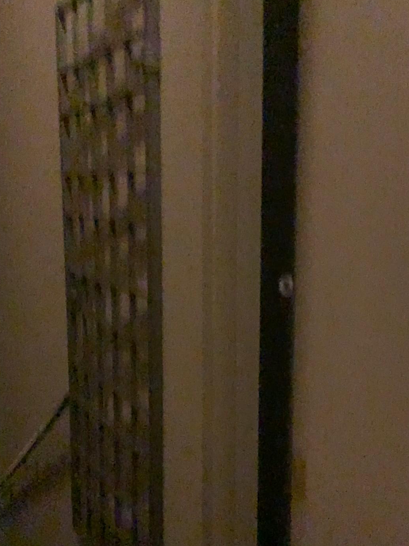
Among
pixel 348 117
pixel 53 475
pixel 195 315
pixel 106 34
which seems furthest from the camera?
pixel 53 475

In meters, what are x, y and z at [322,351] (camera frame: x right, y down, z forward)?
(0.35, 0.23, 1.82)

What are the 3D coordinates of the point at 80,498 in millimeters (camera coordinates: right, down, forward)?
(-568, 1030, 2837)

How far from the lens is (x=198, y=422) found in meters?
1.67

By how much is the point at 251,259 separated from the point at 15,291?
11.0ft

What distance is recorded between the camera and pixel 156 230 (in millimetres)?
1769

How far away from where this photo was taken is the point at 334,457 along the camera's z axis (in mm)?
1927

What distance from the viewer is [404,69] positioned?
195 centimetres

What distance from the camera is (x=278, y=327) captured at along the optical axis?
152 centimetres

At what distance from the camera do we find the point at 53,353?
4166 millimetres

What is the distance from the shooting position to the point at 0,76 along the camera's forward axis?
4.32 metres

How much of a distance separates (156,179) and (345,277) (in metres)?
0.63

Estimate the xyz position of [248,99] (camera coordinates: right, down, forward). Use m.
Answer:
(0.10, -0.39, 1.45)

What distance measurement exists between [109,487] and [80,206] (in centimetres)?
111

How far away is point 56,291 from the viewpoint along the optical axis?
4020 millimetres

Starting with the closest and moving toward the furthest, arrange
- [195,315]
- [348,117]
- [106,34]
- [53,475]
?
[195,315], [348,117], [106,34], [53,475]

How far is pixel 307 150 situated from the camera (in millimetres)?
1683

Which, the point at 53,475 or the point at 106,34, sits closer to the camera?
the point at 106,34

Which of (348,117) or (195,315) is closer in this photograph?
(195,315)

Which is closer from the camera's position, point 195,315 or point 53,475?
point 195,315

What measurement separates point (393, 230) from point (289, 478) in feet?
2.88

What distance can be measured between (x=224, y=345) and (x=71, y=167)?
129 centimetres

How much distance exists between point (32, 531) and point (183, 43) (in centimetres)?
332
